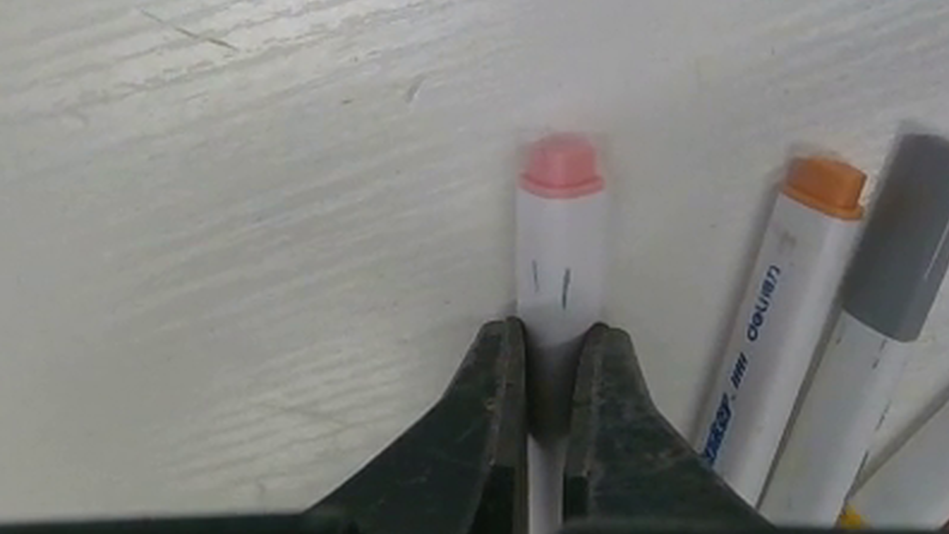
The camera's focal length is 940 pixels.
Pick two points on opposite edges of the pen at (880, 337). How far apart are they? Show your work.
True span ≈ 1.3 cm
Opposite edges: (837, 319), (910, 350)
Span in the image = √((910 - 837)² + (350 - 319)²) = 79 px
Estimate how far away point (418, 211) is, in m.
0.144
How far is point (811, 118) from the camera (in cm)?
14.1
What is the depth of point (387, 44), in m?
0.137
